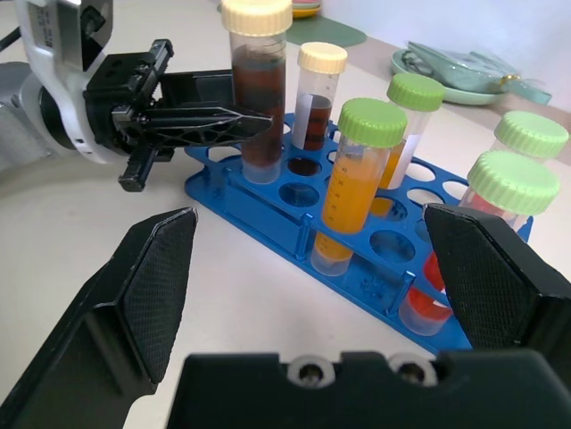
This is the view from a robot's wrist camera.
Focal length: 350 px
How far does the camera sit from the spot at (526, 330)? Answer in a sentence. The distance between the lens and the spot at (526, 330) is 6 cm.
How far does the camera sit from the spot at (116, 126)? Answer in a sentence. The distance between the lens and the spot at (116, 126) is 20 cm.
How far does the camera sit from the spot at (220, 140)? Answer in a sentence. The distance between the lens and the spot at (220, 140) is 20 cm.
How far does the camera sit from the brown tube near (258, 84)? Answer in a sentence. The distance between the lens and the brown tube near (258, 84) is 19 cm.
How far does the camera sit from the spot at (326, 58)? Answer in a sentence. The distance between the lens and the spot at (326, 58) is 24 cm.
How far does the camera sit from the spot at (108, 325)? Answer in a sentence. The distance between the lens and the spot at (108, 325) is 6 cm.
